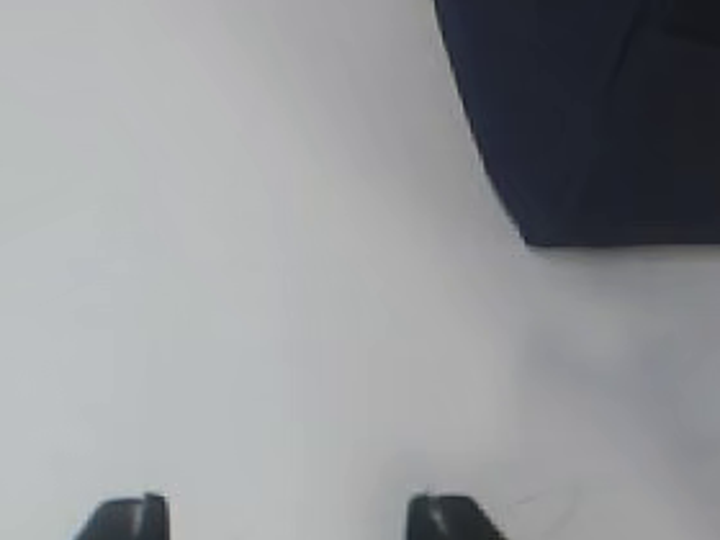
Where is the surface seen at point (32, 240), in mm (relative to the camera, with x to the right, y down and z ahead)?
(-110, -10, 417)

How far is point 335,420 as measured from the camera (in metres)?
0.387

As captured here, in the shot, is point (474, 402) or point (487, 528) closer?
point (487, 528)

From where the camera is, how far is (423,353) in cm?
40.4

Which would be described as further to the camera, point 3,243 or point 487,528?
point 3,243

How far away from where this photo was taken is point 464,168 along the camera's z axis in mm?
452

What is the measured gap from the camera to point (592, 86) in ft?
1.159

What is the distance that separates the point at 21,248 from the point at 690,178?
0.213 meters

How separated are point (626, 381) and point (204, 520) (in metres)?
0.139

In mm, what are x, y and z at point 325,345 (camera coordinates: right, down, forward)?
(-11, 24, 403)

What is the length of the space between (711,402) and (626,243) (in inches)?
2.18

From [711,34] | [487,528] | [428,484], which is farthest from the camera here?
[428,484]

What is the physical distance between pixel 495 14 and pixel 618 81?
7.3 centimetres

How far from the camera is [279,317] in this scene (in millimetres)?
408

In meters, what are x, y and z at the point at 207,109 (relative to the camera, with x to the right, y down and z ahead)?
(-0.056, -0.059, 0.461)

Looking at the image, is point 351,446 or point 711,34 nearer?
point 711,34

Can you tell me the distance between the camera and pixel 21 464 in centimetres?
36.7

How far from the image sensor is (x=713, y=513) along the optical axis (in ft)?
1.244

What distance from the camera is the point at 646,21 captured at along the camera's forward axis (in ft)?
1.082

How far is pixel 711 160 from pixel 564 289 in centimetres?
7.3

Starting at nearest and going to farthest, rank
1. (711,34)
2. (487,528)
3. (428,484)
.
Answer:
(487,528), (711,34), (428,484)

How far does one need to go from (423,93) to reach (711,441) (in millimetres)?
164

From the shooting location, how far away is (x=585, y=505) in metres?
0.377
